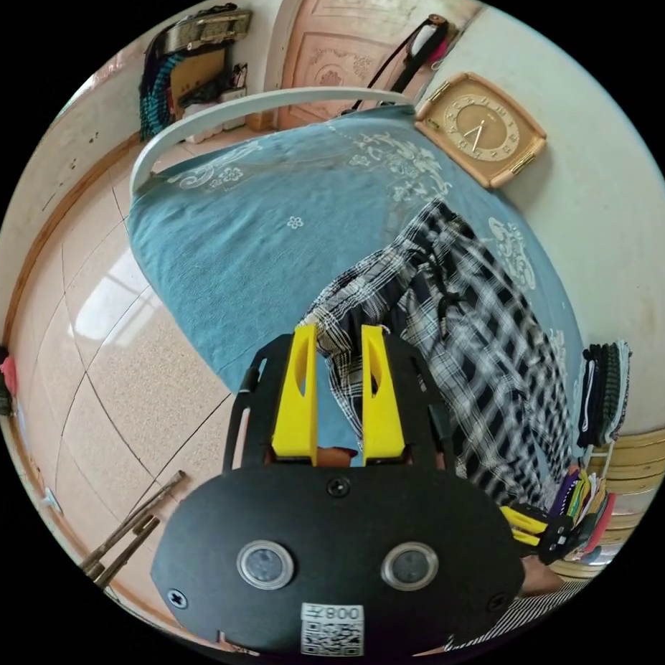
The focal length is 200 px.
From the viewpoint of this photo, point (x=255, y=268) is 29.3 centimetres away.
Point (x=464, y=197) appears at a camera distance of 50.6 centimetres.
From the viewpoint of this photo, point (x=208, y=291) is 27.0 centimetres away.
